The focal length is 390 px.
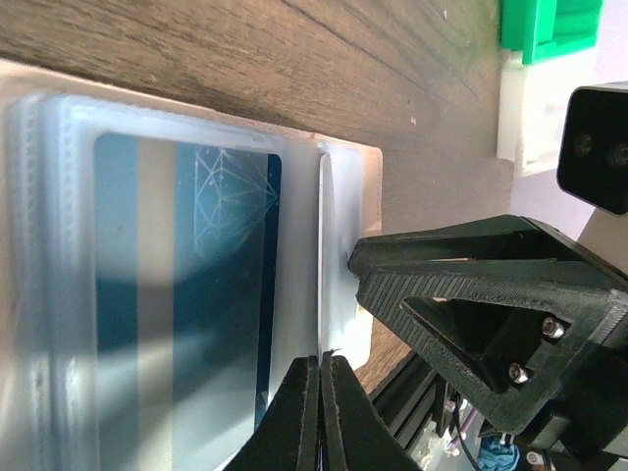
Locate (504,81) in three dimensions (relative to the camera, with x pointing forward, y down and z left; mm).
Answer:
(396, -163, -194)

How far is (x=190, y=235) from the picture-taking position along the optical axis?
8.7cm

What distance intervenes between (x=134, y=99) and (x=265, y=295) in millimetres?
61

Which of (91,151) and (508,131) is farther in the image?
(508,131)

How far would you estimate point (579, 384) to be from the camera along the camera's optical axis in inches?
5.11

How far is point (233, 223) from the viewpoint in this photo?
3.85 inches

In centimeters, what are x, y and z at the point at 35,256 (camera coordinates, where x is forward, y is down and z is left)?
(6.2, 0.3, 4.6)

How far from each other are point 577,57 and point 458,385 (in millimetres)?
372

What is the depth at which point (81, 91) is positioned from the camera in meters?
0.071

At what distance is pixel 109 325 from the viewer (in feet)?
0.238

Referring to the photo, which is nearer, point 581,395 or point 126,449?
point 126,449

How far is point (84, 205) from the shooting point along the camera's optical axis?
6.6 centimetres

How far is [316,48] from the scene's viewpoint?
132 millimetres

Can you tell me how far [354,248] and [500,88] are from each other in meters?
0.349

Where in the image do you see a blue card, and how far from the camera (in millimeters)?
(186, 294), 88 millimeters

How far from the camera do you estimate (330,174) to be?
5.38 inches

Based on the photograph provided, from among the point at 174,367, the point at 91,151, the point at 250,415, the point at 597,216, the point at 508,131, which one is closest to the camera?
the point at 91,151

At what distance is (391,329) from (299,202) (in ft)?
0.185
